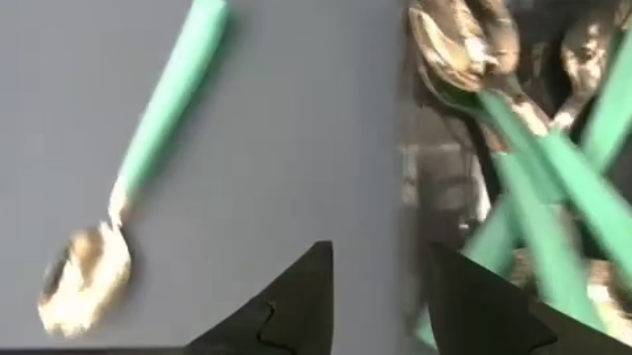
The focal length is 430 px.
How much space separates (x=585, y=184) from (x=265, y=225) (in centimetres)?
15.2

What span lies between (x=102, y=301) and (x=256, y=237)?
0.089 m

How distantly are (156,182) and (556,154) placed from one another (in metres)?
0.201

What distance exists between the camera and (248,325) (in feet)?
0.210

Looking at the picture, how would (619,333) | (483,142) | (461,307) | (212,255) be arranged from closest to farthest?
(461,307), (619,333), (483,142), (212,255)

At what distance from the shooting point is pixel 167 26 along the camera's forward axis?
0.801 feet

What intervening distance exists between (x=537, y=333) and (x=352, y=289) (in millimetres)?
164

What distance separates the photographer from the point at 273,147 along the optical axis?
23.0cm

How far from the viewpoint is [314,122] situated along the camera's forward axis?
226mm

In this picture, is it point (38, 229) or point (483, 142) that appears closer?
point (483, 142)

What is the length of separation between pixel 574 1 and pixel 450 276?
189mm

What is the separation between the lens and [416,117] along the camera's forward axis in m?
0.216

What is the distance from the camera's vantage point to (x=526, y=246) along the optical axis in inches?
7.42

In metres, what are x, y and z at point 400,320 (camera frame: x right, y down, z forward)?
(0.043, 0.073, 0.213)

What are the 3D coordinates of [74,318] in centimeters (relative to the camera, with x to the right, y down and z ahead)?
(-12.5, 7.4, 22.7)

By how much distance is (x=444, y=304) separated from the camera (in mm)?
87

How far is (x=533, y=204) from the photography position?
173 mm

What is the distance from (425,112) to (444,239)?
0.065 meters

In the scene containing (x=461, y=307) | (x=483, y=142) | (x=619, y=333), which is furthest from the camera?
(x=483, y=142)

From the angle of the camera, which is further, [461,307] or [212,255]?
[212,255]

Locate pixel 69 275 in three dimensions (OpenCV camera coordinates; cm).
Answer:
(-13.2, 5.3, 23.5)

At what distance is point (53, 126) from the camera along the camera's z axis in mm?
255

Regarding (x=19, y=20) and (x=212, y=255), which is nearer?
(x=212, y=255)
